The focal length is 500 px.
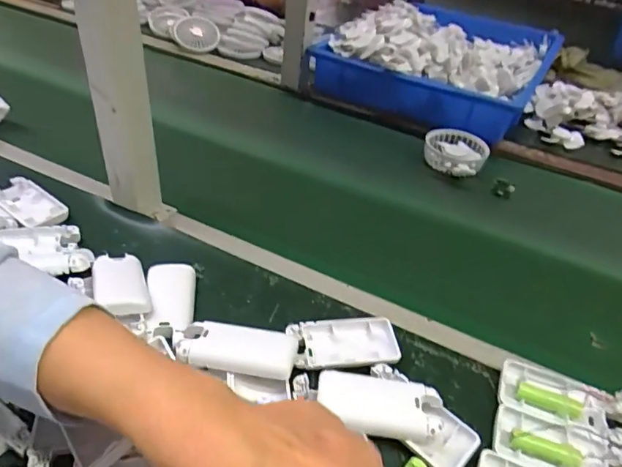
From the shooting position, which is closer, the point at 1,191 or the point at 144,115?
the point at 144,115

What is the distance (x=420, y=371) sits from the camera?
426 mm

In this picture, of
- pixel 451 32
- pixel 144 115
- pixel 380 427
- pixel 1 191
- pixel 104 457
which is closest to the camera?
pixel 104 457

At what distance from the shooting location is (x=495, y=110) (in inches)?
29.62

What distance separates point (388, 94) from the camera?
2.750 feet

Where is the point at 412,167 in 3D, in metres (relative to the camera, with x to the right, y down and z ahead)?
(0.143, -0.092, 0.701)

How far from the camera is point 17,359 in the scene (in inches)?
10.45

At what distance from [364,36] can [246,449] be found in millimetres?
772

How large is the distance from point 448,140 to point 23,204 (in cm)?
57.4

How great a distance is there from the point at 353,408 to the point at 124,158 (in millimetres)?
338

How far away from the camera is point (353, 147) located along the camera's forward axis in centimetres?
73.8

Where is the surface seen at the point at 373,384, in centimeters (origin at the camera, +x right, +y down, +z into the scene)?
(4.9, 11.7, 38.6)

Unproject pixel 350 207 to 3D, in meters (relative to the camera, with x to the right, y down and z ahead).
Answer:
(0.050, -0.033, 0.639)

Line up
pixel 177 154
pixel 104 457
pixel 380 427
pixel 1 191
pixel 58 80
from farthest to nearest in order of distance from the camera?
pixel 58 80 > pixel 177 154 > pixel 1 191 > pixel 380 427 > pixel 104 457

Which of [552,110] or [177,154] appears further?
[552,110]

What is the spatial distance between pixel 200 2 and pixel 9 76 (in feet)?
1.451

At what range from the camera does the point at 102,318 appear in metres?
0.298

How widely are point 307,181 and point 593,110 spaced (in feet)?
1.840

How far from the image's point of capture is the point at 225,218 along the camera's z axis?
65.8 centimetres

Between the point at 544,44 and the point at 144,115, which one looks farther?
the point at 544,44

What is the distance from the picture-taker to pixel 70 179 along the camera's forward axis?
1.946 feet

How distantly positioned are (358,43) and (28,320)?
735 mm

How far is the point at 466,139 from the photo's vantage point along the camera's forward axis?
29.38 inches
